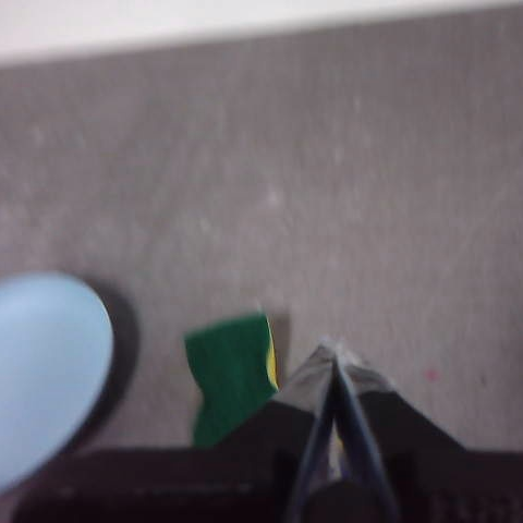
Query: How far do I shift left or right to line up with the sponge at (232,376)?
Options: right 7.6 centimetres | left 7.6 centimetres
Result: left 7.6 centimetres
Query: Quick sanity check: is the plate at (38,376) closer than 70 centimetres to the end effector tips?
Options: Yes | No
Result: Yes
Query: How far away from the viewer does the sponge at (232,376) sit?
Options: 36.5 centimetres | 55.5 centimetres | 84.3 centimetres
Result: 36.5 centimetres
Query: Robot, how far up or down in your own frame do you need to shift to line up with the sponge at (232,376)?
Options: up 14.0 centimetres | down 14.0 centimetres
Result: down 14.0 centimetres
